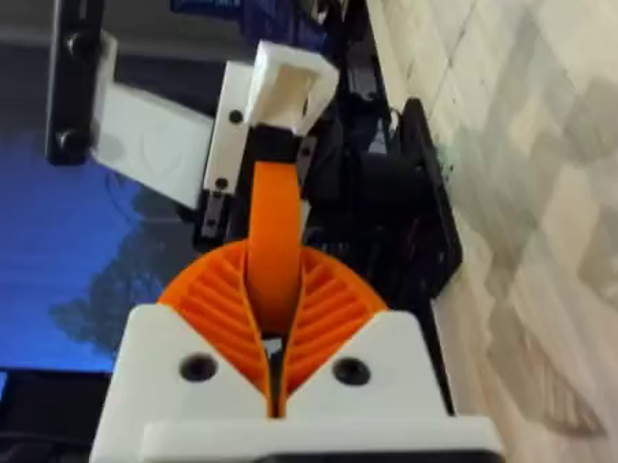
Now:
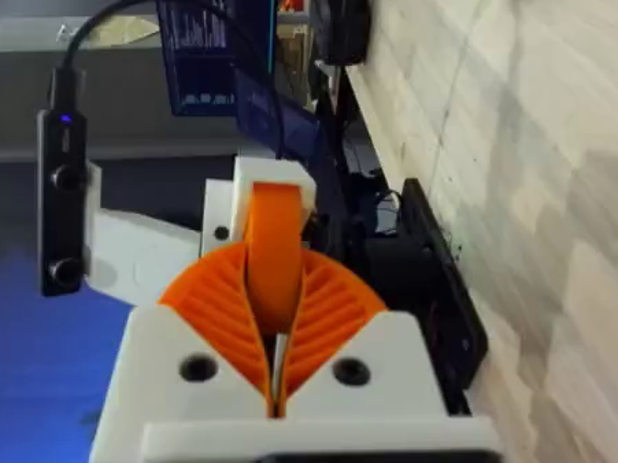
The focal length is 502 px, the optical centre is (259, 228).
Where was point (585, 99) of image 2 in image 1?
[604, 25]
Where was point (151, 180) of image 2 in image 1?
[142, 79]
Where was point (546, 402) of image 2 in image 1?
[506, 310]
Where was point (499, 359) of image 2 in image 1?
[470, 271]
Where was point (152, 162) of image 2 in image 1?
[145, 60]
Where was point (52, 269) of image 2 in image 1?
[60, 138]
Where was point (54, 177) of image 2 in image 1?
[69, 43]
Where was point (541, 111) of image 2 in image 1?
[558, 35]
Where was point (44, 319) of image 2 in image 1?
[24, 209]
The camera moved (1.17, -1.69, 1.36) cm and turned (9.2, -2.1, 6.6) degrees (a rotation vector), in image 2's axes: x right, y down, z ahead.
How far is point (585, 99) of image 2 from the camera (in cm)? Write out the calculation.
Match in image 1: (604, 25)
Lens distortion: small
Corrected for the turn = (604, 25) rotated by (-9.2, 2.1, -6.6) degrees = (591, 73)
Shift in y = 73 − 99 = -26 px
Pixels from centre = 73 − 228 = -155 px
Depth = (focal length × move down − pixels from centre × move ahead) / shift = (502 × (-1.69) − (-155) × 1.36) / (-26) = (-848.38 − (-210.8)) / (-26) = -637.58 / (-26) = 24.5 cm
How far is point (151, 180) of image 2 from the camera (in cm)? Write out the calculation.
Match in image 1: (142, 79)
Lens distortion: small
Corrected for the turn = (142, 79) rotated by (-9.2, 2.1, -6.6) degrees = (153, 177)
Shift in y = 177 − 180 = -3 px, too small to triangulate
Estimated depth ≈ 275.4 cm
